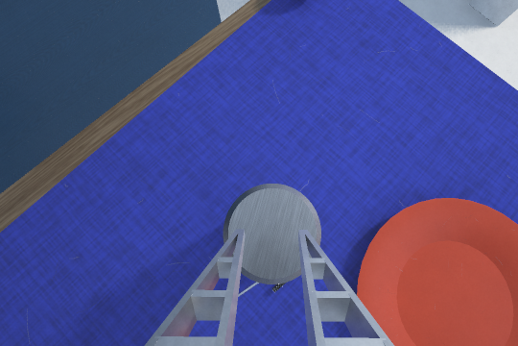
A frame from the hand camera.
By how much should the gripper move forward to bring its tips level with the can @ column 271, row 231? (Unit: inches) 1.7 inches or so.
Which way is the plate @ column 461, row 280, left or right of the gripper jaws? Right.
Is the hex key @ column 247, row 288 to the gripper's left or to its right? Pretty sure it's left.
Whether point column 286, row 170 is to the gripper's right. Yes.
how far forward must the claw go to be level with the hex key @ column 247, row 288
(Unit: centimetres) 9.0 centimetres ahead.
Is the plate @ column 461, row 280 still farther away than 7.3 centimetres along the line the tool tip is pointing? Yes.
